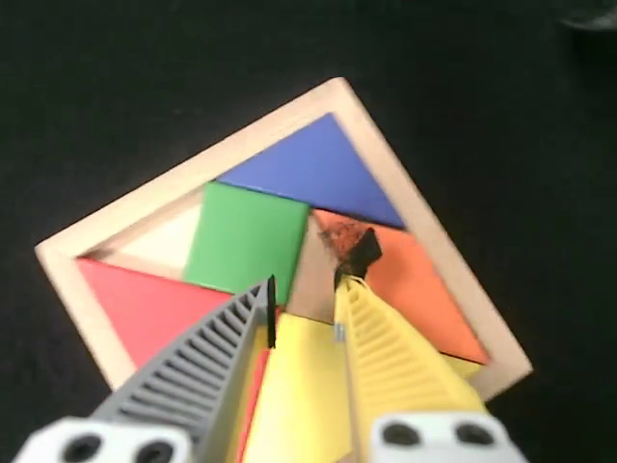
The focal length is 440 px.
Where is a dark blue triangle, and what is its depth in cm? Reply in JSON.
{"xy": [314, 175], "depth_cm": 15.5}
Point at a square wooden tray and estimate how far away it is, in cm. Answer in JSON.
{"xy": [421, 227], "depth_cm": 15.3}
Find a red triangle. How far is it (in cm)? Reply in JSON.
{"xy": [145, 304], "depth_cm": 14.3}
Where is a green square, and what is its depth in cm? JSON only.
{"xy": [245, 239], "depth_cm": 14.8}
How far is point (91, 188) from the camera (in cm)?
15.4
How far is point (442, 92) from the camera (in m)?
0.16
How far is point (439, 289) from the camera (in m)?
0.15
